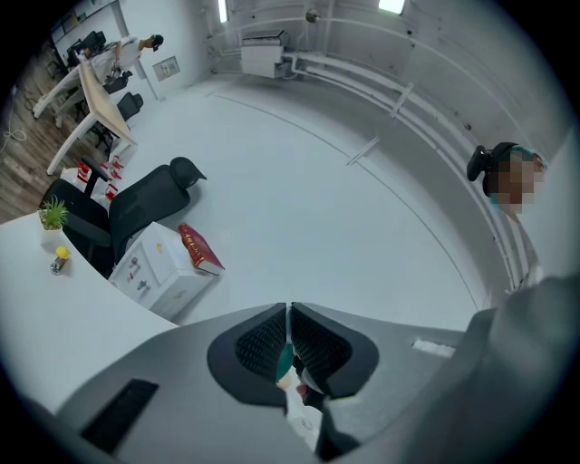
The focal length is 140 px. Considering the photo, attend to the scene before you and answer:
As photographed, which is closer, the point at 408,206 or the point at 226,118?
the point at 408,206

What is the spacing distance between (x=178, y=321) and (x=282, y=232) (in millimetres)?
820

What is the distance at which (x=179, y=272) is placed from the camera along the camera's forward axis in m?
0.415

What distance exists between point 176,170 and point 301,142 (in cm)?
101.4

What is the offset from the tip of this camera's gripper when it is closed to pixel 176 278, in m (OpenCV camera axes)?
(-0.414, 0.113, 0.293)

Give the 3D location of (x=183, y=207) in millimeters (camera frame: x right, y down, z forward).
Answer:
(-576, -143, 641)

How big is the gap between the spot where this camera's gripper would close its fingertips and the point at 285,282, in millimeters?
627

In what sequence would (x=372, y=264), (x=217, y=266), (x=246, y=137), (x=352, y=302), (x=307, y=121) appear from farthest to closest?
1. (x=307, y=121)
2. (x=246, y=137)
3. (x=372, y=264)
4. (x=352, y=302)
5. (x=217, y=266)

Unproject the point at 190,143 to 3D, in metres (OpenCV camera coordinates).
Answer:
(-0.992, -0.912, 1.074)

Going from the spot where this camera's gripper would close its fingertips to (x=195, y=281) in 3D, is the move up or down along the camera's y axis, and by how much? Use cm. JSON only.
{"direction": "down", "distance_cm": 16.2}

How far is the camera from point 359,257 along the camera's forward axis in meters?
0.762

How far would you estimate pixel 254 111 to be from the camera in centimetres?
129.0

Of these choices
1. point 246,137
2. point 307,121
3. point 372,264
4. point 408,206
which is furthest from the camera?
point 307,121

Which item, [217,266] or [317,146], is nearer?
[217,266]

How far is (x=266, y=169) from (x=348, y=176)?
2.059 ft

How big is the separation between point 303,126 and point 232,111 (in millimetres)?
942

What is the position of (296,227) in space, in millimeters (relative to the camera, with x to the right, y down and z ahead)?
(50, -30, 807)

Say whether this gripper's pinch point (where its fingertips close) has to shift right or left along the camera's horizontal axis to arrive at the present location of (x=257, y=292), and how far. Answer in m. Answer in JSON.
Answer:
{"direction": "left", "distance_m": 0.167}

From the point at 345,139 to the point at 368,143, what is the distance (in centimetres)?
23.6

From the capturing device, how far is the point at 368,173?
100.6cm

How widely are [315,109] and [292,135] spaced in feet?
2.561

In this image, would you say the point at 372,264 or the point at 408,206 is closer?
the point at 372,264

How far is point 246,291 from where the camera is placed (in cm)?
67.5

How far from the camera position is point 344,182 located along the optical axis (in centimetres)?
94.9

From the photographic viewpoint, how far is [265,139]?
3.571 feet

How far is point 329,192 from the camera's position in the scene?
0.907 meters

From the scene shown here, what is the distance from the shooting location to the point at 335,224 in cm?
82.8
